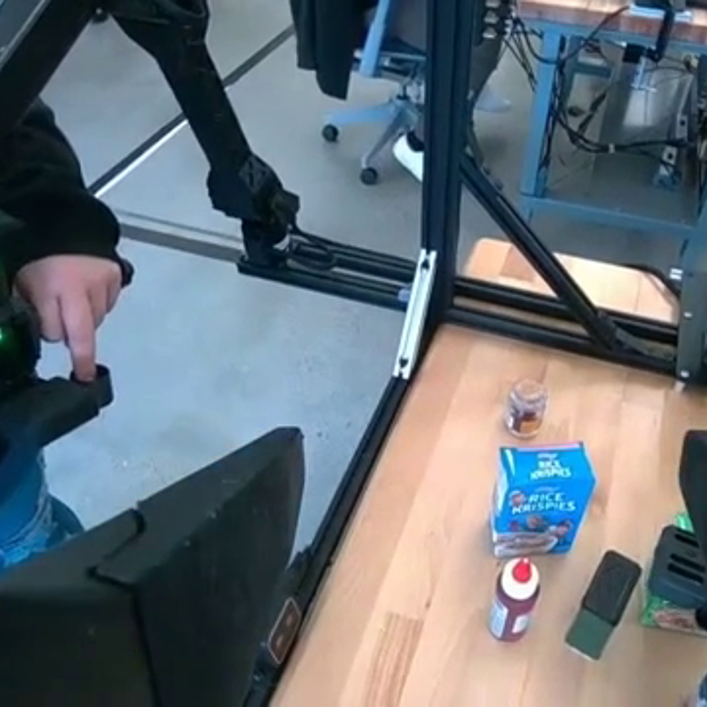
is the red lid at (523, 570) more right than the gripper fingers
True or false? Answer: True
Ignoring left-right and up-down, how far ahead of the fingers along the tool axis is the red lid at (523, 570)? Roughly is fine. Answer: 12in
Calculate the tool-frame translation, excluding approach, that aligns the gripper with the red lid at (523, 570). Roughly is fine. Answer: Right by 2in and down by 11in
